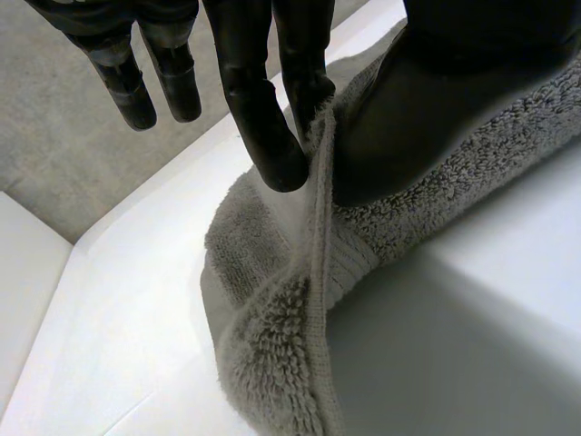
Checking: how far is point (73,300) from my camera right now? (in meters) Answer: In this image, the depth of point (73,300) is roughly 0.444 metres.
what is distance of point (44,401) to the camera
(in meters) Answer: Point (44,401) has a depth from the camera of 0.308 metres.
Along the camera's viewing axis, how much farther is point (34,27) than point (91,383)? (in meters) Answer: Point (34,27) is farther from the camera than point (91,383) by 0.255 metres.
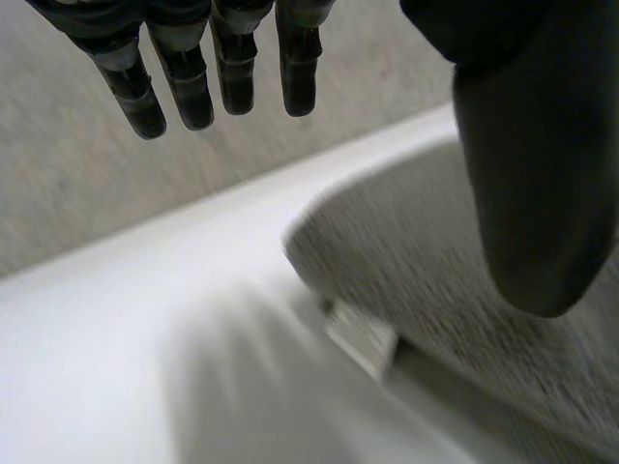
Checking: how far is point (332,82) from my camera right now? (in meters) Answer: In this image, the depth of point (332,82) is roughly 0.708 metres.
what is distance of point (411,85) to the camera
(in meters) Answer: Point (411,85) has a depth from the camera of 0.795 metres.
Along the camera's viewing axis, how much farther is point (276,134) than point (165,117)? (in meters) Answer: Point (276,134) is farther from the camera than point (165,117) by 0.093 metres.
